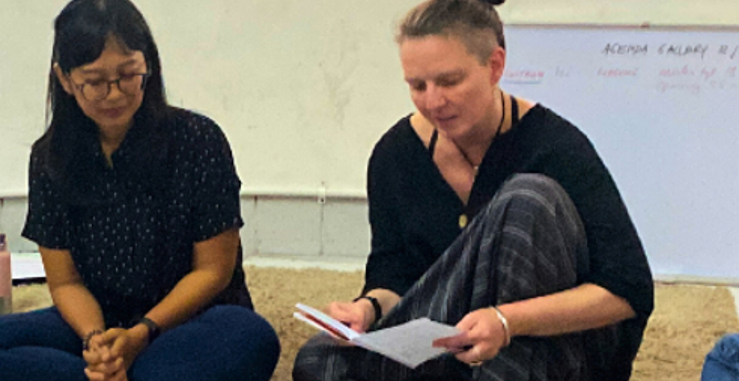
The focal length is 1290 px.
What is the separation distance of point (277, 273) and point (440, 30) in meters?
1.50

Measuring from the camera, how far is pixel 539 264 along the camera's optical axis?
2155 millimetres

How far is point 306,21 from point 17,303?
1139mm

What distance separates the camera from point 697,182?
11.8ft

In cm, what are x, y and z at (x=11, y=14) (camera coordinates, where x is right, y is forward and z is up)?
(-101, 362, 50)

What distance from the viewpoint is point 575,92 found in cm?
360

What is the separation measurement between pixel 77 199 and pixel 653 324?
1.47 metres

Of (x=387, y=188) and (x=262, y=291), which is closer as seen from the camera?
(x=387, y=188)

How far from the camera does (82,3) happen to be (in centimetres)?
224

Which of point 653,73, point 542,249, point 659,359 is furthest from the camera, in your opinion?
point 653,73

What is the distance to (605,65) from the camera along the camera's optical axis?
358 centimetres

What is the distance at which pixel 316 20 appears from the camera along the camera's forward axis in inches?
144

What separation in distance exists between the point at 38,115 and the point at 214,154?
1458 millimetres

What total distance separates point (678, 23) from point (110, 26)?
182cm

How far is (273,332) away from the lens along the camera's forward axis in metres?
2.36

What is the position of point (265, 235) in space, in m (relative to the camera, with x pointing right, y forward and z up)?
(-0.31, 3.80, -0.13)

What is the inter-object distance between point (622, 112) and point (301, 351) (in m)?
1.50

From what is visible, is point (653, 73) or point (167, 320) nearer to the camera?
point (167, 320)

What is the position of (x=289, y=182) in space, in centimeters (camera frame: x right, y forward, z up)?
(-23, 378, 2)

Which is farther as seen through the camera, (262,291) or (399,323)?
(262,291)

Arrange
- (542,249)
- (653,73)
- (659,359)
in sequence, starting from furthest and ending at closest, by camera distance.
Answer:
1. (653,73)
2. (659,359)
3. (542,249)

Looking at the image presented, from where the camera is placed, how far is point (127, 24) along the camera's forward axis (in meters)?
2.25

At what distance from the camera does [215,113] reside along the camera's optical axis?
12.3ft
